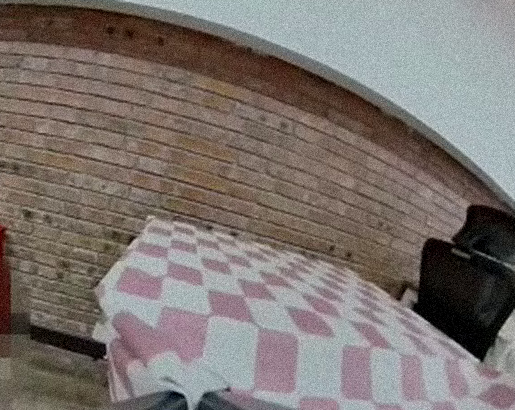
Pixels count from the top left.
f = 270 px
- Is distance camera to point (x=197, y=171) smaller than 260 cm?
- Yes
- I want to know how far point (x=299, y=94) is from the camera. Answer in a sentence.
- Seen from the camera, point (x=299, y=94) lies at a depth of 113.5 cm.
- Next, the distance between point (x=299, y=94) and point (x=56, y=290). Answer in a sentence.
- The actual distance between point (x=299, y=94) and point (x=56, y=290) is close to 133.6 cm.
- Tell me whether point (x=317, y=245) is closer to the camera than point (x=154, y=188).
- No
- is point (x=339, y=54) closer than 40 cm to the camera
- No
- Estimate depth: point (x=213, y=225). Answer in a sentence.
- The distance between the lens and point (x=213, y=225) is 109.9 cm.
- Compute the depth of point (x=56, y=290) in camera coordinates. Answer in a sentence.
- Point (x=56, y=290) appears at a camera distance of 93.3 cm.
